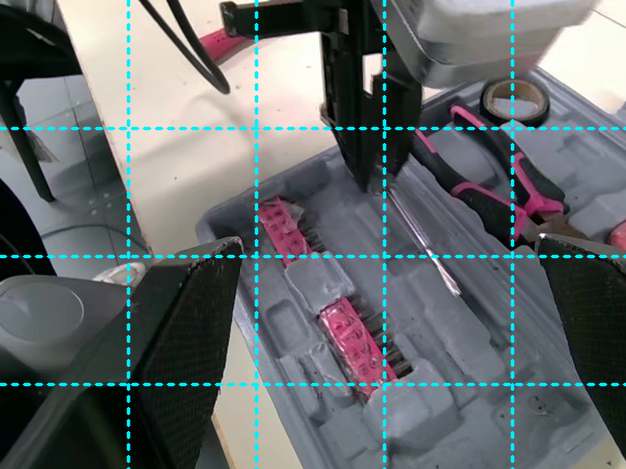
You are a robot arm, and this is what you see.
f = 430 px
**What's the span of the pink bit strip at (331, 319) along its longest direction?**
4.4 centimetres

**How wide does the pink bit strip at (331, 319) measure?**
1.7 centimetres

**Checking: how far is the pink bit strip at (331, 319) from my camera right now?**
20.8 centimetres

